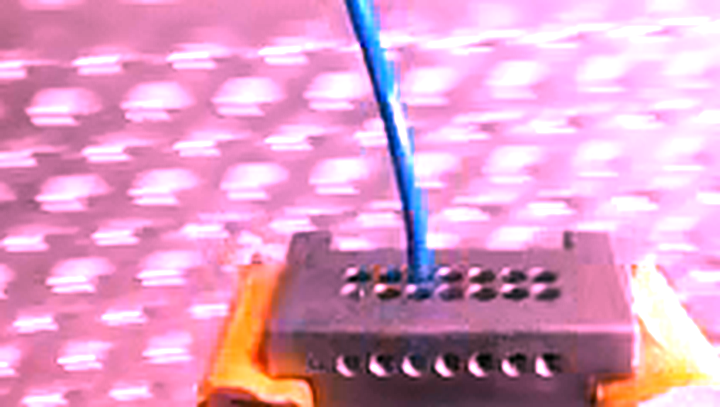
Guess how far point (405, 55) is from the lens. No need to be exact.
225 millimeters
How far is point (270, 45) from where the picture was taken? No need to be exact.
224 millimeters
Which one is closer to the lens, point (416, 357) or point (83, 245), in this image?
Point (416, 357)
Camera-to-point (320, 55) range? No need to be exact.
225 millimeters
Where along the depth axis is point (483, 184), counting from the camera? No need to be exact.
236 millimeters
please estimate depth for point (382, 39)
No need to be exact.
223 millimeters
